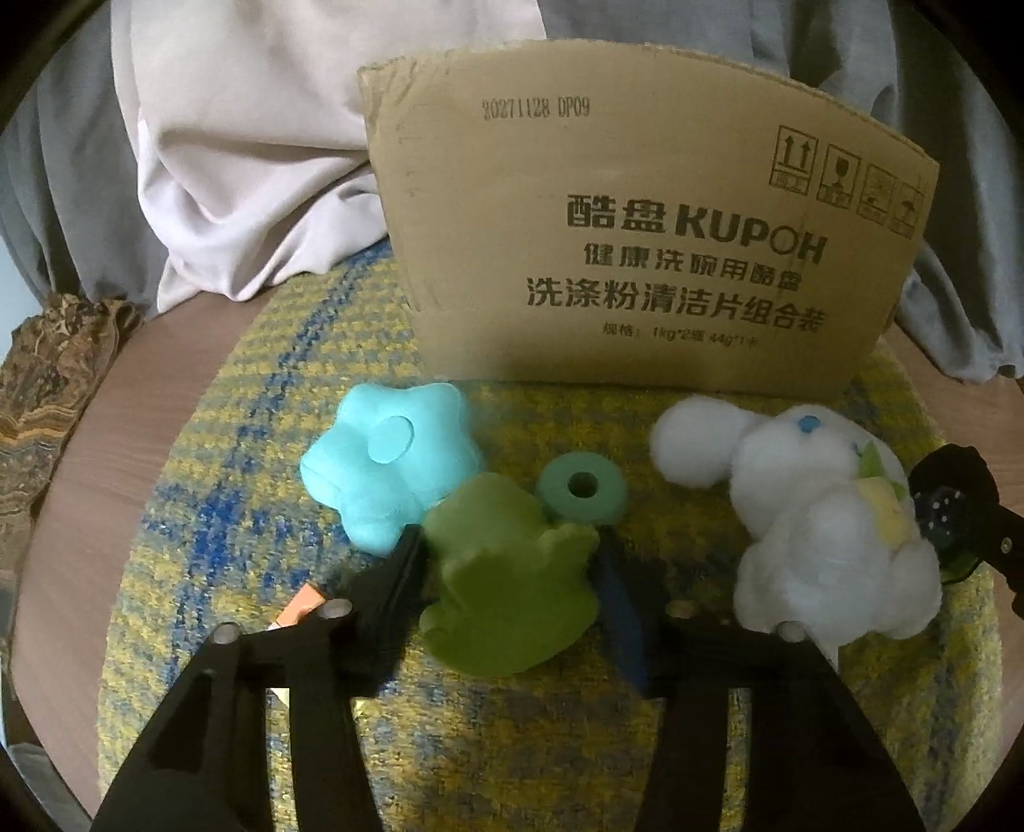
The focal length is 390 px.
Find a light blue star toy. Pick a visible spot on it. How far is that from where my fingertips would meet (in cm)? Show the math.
Where the fingertips would meet: at (505, 537), depth ≈ 13.1 cm
Light blue star toy: at (396, 452), depth ≈ 14.4 cm
Ahead = object depth - fingertip depth = 14.4 - 13.1 = 1.3 cm
Right of the fingertips ≈ -4.1 cm
Down from the fingertips ≈ -2.8 cm
Straight-line distance = √(ahead² + right² + down²) = √(1.3² + (-4.1)² + (-2.8)²) = 5.1 cm
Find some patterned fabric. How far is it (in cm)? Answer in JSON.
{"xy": [552, 746], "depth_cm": 9.5}
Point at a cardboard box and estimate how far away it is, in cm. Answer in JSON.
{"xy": [595, 212], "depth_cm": 11.4}
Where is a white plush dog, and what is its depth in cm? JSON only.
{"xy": [805, 486], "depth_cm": 9.0}
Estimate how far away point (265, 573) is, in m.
0.14
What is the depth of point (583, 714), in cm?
10.0
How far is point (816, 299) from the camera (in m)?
0.12
